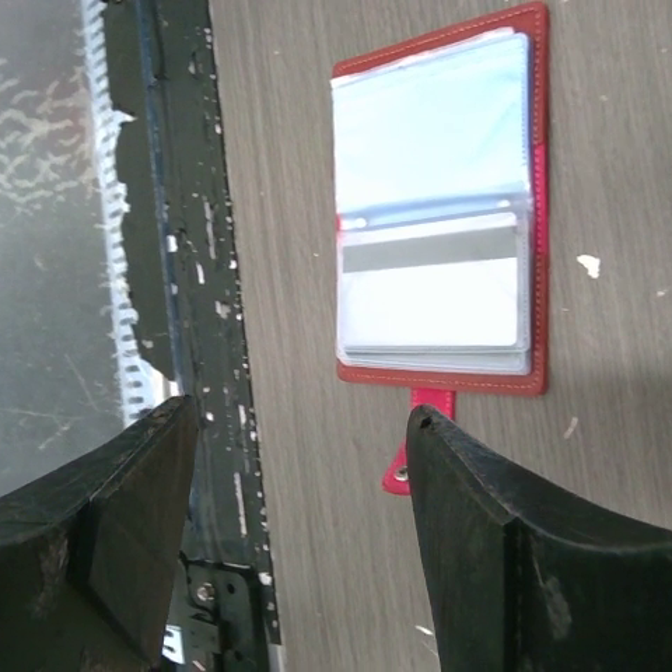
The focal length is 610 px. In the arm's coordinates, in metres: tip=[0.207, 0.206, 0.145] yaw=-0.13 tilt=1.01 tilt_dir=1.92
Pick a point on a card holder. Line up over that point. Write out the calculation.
Card holder: at (438, 98)
Spot straight below the gripper: (489, 380)
Offset right in the picture ≈ -0.021 m
Offset up in the picture ≈ 0.121 m
Picture right, in the arm's axes = (cos(yaw), sin(yaw)) = (cos(-0.13), sin(-0.13)) = (0.992, -0.130)
Picture up, in the arm's axes = (-sin(yaw), cos(yaw)) = (0.130, 0.992)
Move = offset right × picture right + offset up × picture up = -0.021 × (0.992, -0.130) + 0.121 × (0.130, 0.992) = (-0.005, 0.123) m
New position = tip + move = (0.207, 0.206) + (-0.005, 0.123) = (0.202, 0.329) m
Distance to move = √((-0.005)² + 0.123²) = 0.123 m
Lined up before moving (within 0.02 m)? 0.123 ≥ 0.02, so no
